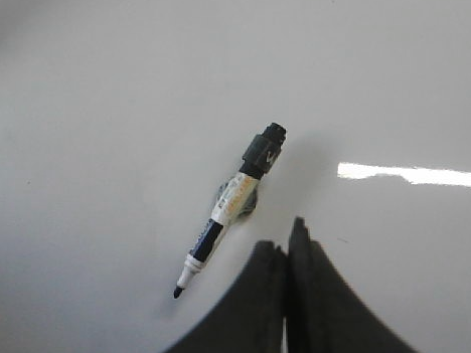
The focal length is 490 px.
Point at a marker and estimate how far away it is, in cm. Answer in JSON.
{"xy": [263, 151], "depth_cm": 34.0}
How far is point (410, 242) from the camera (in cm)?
36.1
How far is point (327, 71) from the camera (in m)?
0.376
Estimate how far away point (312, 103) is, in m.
0.373
